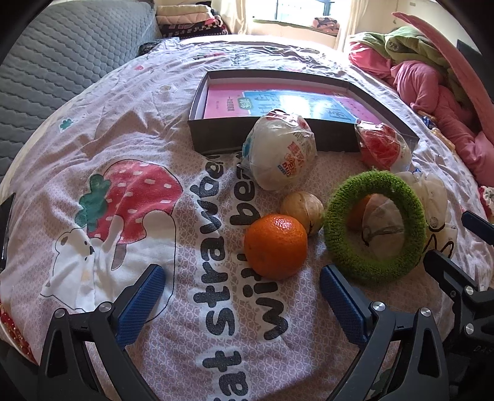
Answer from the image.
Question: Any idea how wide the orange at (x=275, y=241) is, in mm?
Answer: The width of the orange at (x=275, y=241) is 37 mm.

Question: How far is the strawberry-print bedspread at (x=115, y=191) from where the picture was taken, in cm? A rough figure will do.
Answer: The camera sees the strawberry-print bedspread at (x=115, y=191) at a depth of 14 cm.

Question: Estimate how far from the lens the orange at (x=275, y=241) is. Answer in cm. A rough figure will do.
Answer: Along the camera's viewing axis, the orange at (x=275, y=241) is 10 cm out.

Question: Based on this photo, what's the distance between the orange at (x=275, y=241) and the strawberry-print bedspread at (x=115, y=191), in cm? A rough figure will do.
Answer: The distance of the orange at (x=275, y=241) from the strawberry-print bedspread at (x=115, y=191) is about 14 cm.

